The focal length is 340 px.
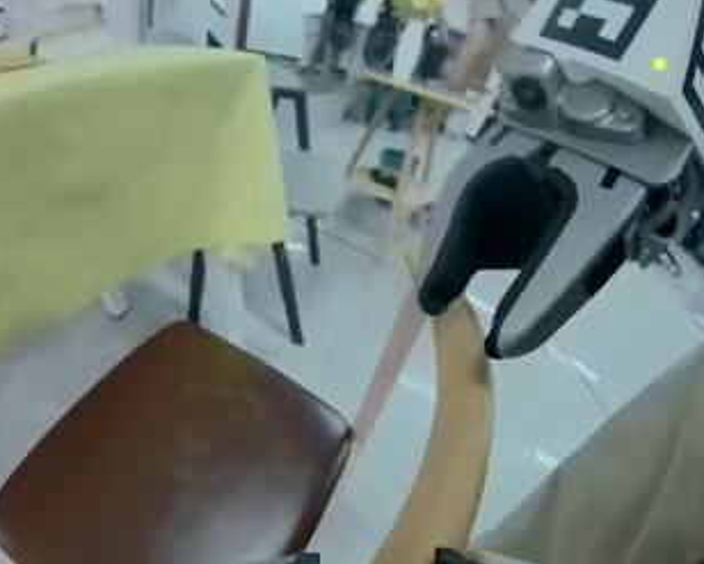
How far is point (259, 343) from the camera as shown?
1131 mm

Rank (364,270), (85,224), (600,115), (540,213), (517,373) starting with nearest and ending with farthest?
(600,115) → (540,213) → (85,224) → (517,373) → (364,270)

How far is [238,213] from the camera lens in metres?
0.582

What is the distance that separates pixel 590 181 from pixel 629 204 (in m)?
0.021

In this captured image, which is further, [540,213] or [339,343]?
[339,343]

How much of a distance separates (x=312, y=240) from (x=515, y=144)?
1314 millimetres

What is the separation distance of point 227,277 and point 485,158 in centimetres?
62.6

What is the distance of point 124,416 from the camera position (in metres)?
0.394

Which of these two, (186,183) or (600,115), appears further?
(186,183)

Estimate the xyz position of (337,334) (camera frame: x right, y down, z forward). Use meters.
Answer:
(-0.053, 0.184, 1.226)

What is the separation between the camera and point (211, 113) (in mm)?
460

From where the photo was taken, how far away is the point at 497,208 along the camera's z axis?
0.653ft

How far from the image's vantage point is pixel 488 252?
0.209 meters

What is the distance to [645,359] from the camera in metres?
1.577

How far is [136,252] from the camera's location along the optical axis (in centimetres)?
43.3

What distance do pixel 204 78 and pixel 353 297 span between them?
1.037 m

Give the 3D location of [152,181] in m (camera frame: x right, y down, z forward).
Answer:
(-0.246, -0.136, 0.417)

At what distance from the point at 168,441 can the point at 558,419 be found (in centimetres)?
133.9

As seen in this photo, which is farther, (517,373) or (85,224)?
(517,373)

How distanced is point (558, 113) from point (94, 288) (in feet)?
1.567

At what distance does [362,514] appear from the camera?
0.798 m

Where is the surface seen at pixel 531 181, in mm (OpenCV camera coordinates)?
(98, -60, 185)

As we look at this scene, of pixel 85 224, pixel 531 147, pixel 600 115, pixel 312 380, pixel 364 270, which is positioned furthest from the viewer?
pixel 364 270
